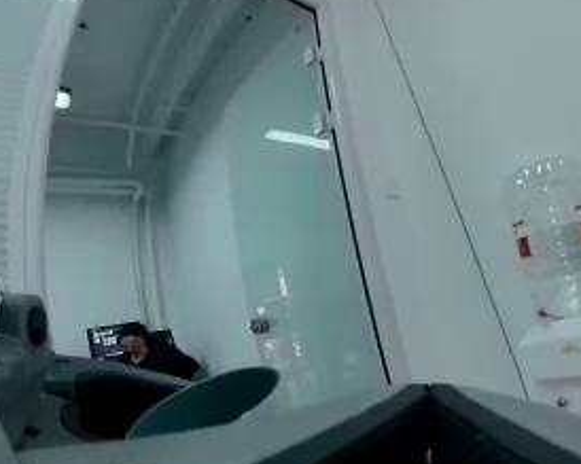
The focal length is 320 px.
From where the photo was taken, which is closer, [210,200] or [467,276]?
[467,276]

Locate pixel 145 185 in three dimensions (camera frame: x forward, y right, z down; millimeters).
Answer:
(4503, -1955, -594)

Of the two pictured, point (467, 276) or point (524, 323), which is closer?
point (524, 323)

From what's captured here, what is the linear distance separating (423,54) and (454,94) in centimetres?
28.2

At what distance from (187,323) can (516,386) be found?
127.47 inches

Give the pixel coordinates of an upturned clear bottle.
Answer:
(560, 238)

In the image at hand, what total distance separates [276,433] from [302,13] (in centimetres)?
181.9

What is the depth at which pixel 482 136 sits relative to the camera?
1006mm

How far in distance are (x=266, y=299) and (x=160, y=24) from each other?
2.557m

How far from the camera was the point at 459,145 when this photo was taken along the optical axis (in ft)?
3.571

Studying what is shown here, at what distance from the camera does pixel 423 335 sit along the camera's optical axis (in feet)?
3.833

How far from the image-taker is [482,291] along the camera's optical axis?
1.025 meters

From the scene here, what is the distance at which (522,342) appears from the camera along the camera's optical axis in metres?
0.675

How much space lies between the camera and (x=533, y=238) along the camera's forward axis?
0.677 meters

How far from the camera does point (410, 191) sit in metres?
1.294

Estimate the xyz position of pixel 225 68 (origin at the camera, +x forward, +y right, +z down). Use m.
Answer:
(2.385, -0.542, -1.189)

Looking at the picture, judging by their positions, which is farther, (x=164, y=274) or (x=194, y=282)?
(x=164, y=274)

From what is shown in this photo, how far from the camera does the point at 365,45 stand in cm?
147.9
